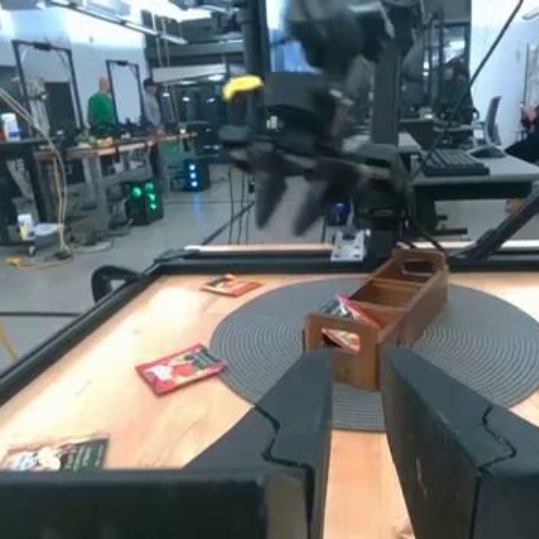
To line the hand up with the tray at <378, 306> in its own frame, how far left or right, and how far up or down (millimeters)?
Move the gripper 66 mm to the right and 156 mm down.
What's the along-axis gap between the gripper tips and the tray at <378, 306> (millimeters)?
I'd say 388 mm.
